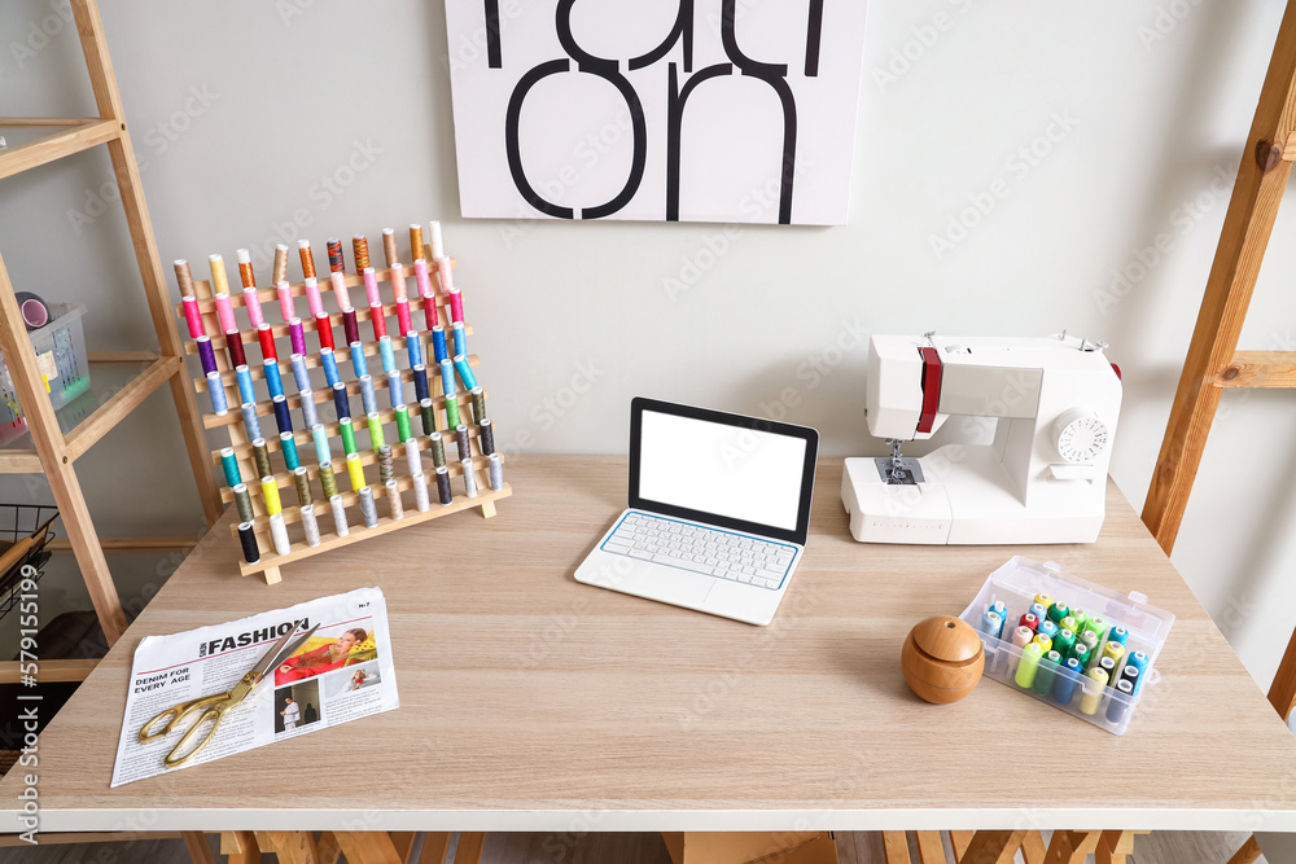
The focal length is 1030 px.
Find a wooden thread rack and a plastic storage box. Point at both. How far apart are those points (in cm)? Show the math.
Wooden thread rack: pixel (333, 428), depth ~ 141.3 cm
Plastic storage box: pixel (1059, 678), depth ~ 118.5 cm
Difference in the image plane ~ 95.0 cm
Depth difference = 141.3 - 118.5 = 22.8 cm
Distance = sqrt(difference in the image plane**2 + depth difference**2) = sqrt(95.0**2 + 22.8**2) = 97.7 cm
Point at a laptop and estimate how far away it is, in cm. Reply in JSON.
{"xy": [708, 511], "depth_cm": 147.1}
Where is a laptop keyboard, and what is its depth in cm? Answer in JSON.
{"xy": [700, 549], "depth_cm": 143.1}
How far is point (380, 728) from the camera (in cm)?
116.5
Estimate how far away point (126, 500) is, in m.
1.738
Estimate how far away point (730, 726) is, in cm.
116.5
